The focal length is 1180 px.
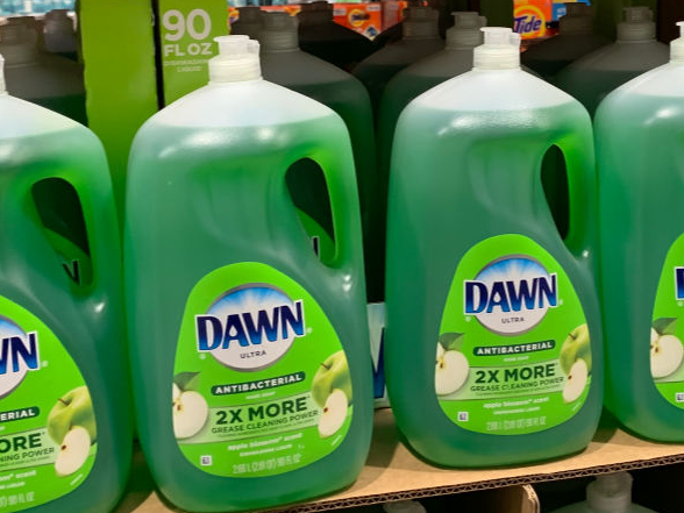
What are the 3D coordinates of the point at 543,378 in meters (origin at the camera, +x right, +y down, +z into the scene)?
(0.19, 0.12, 1.12)

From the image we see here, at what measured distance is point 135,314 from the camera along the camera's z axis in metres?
1.07

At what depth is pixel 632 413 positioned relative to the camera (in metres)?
1.18

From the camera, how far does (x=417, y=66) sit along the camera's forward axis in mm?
1358

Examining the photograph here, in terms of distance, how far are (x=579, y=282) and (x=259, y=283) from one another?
12.2 inches

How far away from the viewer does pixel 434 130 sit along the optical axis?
1086 mm

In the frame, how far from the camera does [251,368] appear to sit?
1.05 meters

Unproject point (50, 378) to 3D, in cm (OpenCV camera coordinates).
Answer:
(-25, 10, 104)

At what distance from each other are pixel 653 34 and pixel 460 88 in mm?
405

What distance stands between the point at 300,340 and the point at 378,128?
0.47m

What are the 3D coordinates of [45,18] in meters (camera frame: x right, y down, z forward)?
(-0.45, -0.37, 1.86)

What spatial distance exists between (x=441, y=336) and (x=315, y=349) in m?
0.13

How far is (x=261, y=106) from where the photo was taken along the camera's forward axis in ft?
3.40

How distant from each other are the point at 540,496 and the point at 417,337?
0.41 metres

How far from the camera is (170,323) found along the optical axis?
1.05 metres

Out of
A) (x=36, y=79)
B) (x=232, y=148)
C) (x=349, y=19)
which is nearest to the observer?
(x=232, y=148)

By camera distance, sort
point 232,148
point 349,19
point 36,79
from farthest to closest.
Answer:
1. point 349,19
2. point 36,79
3. point 232,148

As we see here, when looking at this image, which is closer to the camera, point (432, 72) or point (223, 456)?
point (223, 456)

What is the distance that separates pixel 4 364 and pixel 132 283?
0.12 metres

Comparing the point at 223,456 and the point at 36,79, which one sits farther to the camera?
the point at 36,79

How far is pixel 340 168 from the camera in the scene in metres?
1.07

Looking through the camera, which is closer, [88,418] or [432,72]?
[88,418]

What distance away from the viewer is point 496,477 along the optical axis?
112 centimetres
